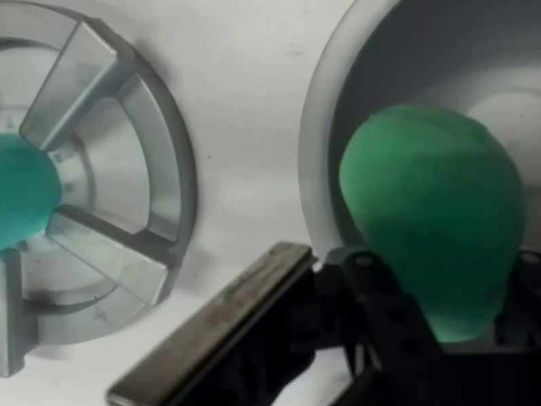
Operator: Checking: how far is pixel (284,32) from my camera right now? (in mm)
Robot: 187 mm
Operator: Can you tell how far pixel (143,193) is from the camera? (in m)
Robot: 0.208 m
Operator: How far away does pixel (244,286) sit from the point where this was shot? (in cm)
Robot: 11.6 cm
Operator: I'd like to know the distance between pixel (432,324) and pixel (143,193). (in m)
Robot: 0.143 m
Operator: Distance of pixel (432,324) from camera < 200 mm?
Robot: yep
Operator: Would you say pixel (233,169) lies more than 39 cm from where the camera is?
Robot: nope
